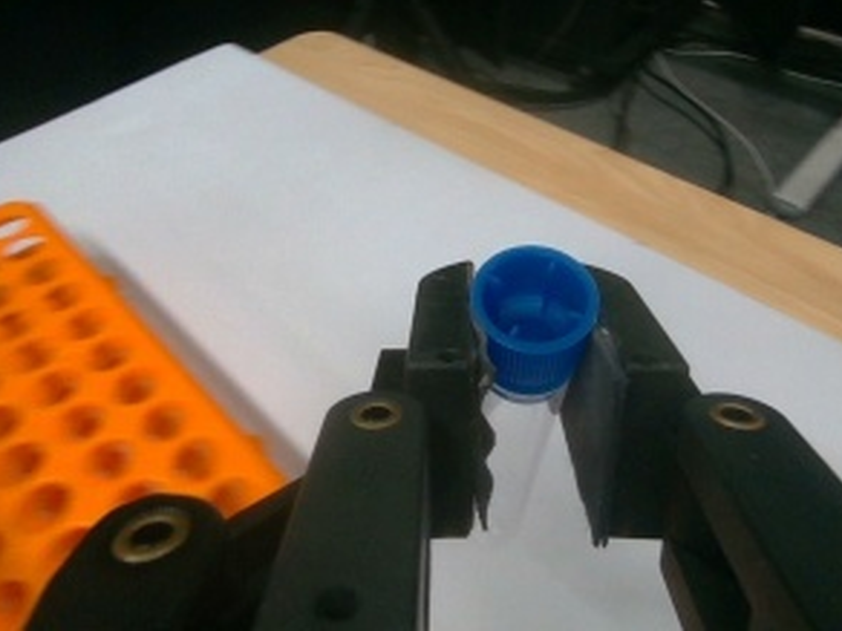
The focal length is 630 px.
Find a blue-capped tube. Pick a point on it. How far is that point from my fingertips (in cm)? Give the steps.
Where the fingertips would meet: pixel (507, 320), depth ≈ 11.2 cm
Blue-capped tube: pixel (534, 318), depth ≈ 9.9 cm
Ahead = object depth − fingertip depth = 9.9 − 11.2 = -1.3 cm
Right of the fingertips ≈ 0.3 cm
Down from the fingertips ≈ -0.1 cm
Distance = √(ahead² + right² + down²) = √((-1.3)² + 0.3² + (-0.1)²) = 1.3 cm
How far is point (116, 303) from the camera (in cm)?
26.9
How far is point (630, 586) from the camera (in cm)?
23.4
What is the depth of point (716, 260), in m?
0.381
